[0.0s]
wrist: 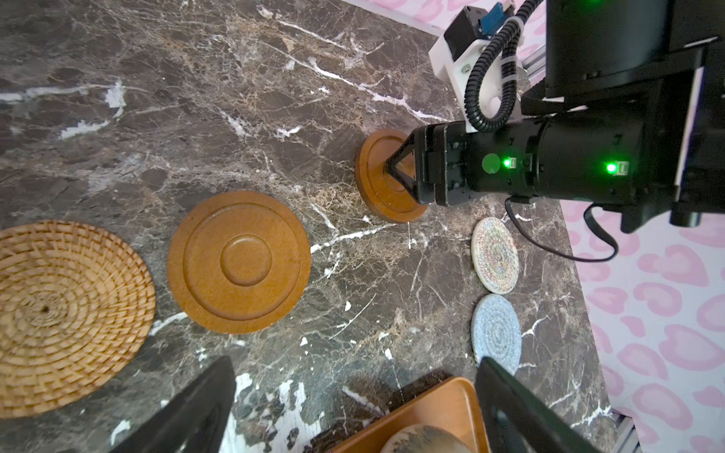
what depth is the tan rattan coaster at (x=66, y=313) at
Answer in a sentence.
Its depth is about 16 centimetres.
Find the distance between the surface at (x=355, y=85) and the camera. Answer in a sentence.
It's 31 centimetres away.
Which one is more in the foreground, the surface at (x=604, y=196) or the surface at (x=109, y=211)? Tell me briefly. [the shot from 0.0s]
Looks like the surface at (x=604, y=196).
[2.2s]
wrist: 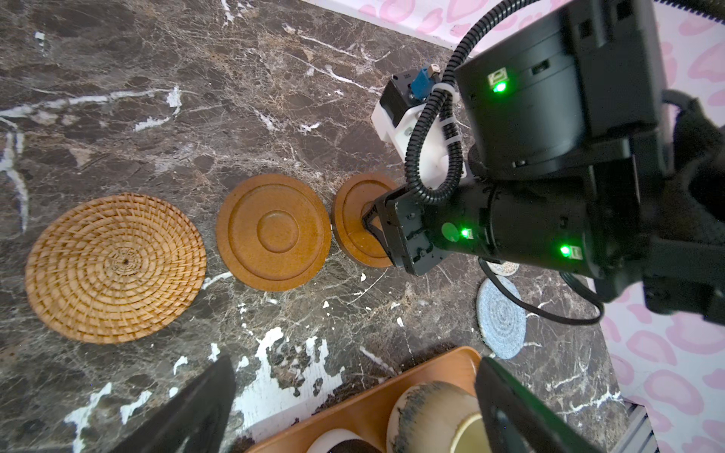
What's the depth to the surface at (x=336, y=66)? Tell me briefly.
Estimated at 34 centimetres.
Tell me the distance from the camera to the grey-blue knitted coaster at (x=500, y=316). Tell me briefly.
Approximately 37 centimetres.
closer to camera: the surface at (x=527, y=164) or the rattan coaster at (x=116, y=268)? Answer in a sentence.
The surface at (x=527, y=164) sits closer.
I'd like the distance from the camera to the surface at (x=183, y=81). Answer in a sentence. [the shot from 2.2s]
I'd estimate 25 centimetres.
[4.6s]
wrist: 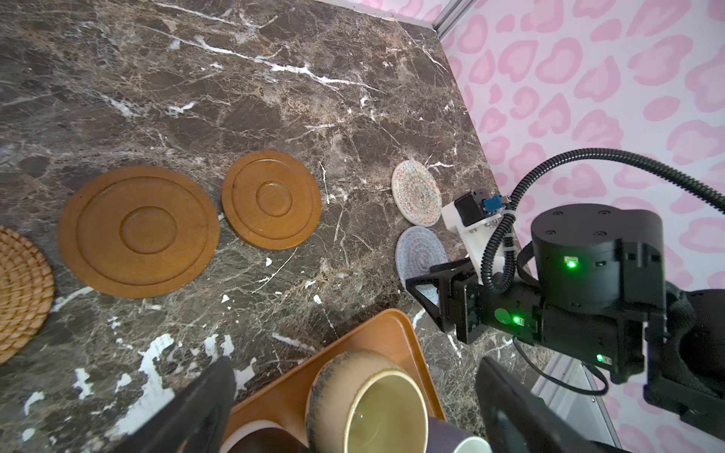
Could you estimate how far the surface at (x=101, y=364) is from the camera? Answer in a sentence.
I'd estimate 19 centimetres.
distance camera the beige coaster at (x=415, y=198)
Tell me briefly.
Somewhere near 40 centimetres.
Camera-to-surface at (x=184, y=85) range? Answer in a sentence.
Its depth is about 27 centimetres.
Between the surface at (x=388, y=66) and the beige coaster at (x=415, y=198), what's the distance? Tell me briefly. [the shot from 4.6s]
Straight line: 24 centimetres.
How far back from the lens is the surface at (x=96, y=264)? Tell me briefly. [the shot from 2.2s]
Looks like 19 centimetres.
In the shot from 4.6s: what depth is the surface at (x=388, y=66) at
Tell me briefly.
Somewhere near 46 centimetres.
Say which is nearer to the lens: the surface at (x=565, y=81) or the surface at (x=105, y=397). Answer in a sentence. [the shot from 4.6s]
That's the surface at (x=105, y=397).
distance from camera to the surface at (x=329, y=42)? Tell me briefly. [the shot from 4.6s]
Close to 40 centimetres.
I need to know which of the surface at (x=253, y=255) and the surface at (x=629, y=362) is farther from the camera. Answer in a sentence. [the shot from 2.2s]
The surface at (x=629, y=362) is farther.
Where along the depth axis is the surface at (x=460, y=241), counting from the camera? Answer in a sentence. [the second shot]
I'd say 18 centimetres.
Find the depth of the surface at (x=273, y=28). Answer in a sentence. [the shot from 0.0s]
I'd say 27 centimetres.
